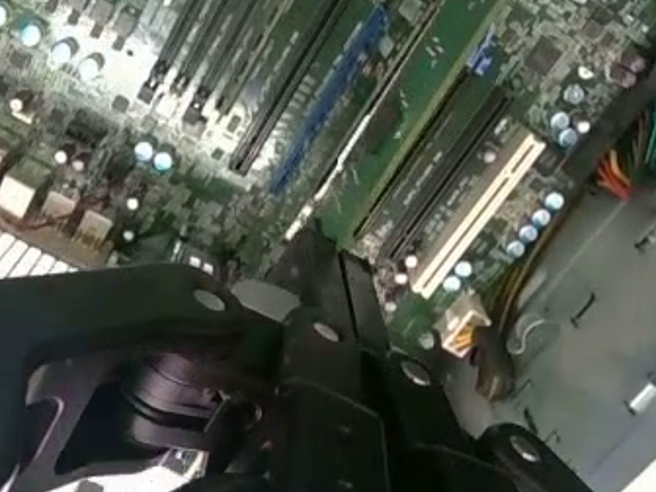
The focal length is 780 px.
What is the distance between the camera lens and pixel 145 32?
1.074ft

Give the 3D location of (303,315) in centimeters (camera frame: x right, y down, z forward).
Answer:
(-0.4, 1.2, 13.2)

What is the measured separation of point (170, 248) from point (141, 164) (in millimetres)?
41

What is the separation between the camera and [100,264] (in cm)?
34.0

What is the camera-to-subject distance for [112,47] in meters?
0.328

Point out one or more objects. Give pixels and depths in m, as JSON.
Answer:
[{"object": "main board", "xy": [102, 75], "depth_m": 0.334}]

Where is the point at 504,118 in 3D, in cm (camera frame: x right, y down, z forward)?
(7.6, -5.5, 34.9)

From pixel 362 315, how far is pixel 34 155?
0.251m

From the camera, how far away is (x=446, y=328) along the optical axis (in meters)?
0.375

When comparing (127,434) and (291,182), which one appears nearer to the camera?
(127,434)

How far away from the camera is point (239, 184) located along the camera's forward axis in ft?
1.169

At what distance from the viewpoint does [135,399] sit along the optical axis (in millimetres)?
110

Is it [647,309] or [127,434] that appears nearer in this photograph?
[127,434]

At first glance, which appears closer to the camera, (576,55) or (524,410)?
(524,410)

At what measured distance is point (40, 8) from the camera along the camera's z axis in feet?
1.055

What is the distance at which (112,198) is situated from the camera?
1.159 feet

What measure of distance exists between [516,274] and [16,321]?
0.310m

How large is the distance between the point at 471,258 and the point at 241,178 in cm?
11.3
